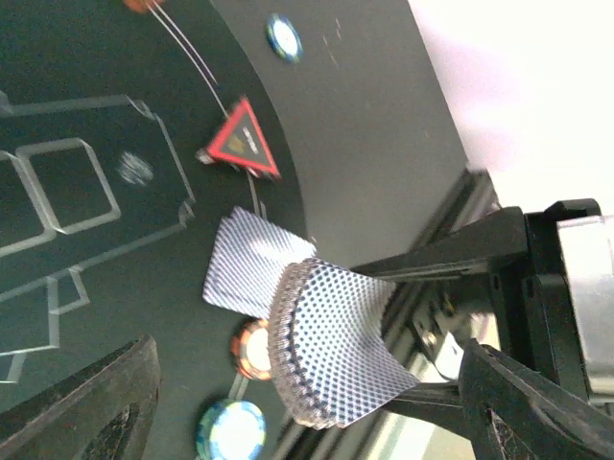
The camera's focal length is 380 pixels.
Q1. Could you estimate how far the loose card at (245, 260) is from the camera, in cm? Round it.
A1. 27 cm

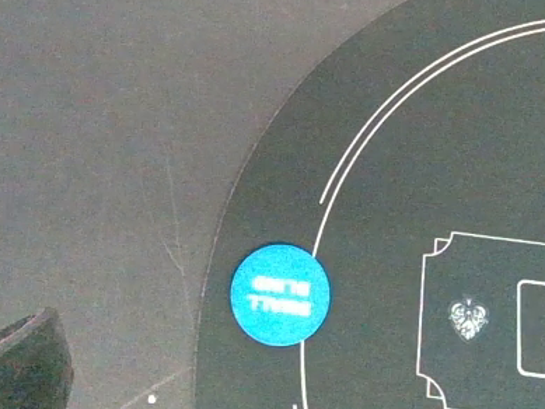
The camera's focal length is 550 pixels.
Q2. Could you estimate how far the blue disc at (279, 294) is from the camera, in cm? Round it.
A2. 27 cm

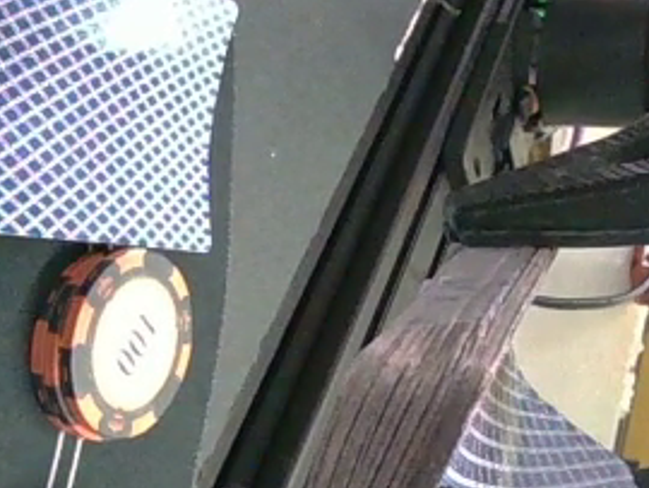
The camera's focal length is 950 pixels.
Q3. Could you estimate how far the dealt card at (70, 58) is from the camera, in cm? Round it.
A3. 19 cm

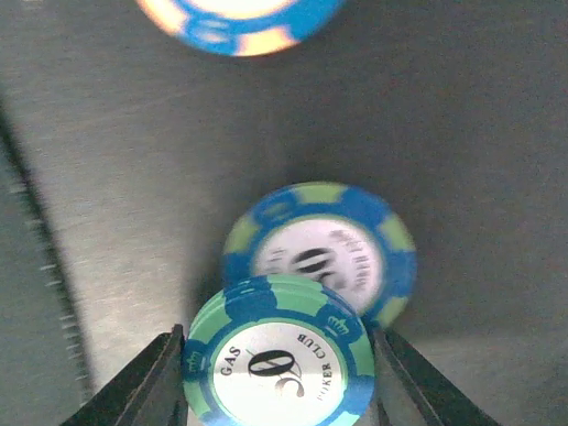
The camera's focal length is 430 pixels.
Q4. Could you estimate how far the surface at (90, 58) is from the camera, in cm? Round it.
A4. 8 cm

